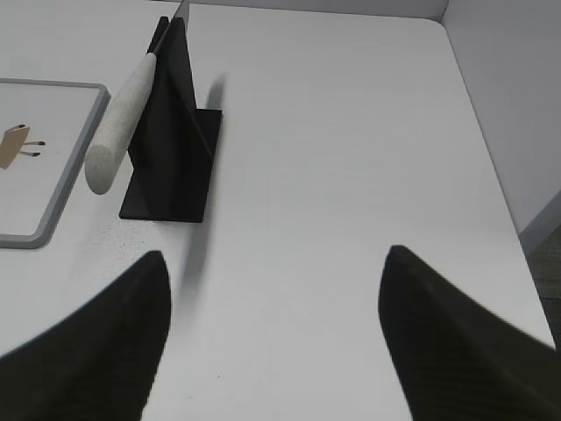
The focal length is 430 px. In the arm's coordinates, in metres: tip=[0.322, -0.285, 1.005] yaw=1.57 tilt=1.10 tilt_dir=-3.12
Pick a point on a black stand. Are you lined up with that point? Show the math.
Black stand: at (174, 132)
Spot straight below the gripper: below the picture
Gap right in the picture ≈ -0.096 m
Gap up in the picture ≈ 0.238 m
Picture right, in the arm's axes = (cos(yaw), sin(yaw)) = (cos(1.57), sin(1.57)) = (0.001, 1.000)
Picture up, in the arm's axes = (-sin(yaw), cos(yaw)) = (-1.000, 0.001)
Move = gap right · picture right + gap up · picture up = -0.096 · (0.001, 1.000) + 0.238 · (-1.000, 0.001) = (-0.238, -0.096) m
Goal = tip + move = (0.322, -0.285) + (-0.238, -0.096) = (0.084, -0.381) m
Length of the move = √((-0.238)² + (-0.096)²) = 0.257 m
Lined up (within 0.02 m)? 0.257 ≥ 0.02, so no
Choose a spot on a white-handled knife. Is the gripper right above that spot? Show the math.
White-handled knife: at (118, 118)
Spot straight below the gripper: below the picture
Gap right in the picture ≈ -0.103 m
Gap up in the picture ≈ 0.160 m
Picture right, in the arm's axes = (cos(yaw), sin(yaw)) = (cos(1.57), sin(1.57)) = (0.001, 1.000)
Picture up, in the arm's axes = (-sin(yaw), cos(yaw)) = (-1.000, 0.001)
Move = gap right · picture right + gap up · picture up = -0.103 · (0.001, 1.000) + 0.160 · (-1.000, 0.001) = (-0.160, -0.103) m
Goal = tip + move = (0.322, -0.285) + (-0.160, -0.103) = (0.162, -0.388) m
Length of the move = √((-0.160)² + (-0.103)²) = 0.190 m
Lined up (within 0.02 m)? 0.190 ≥ 0.02, so no
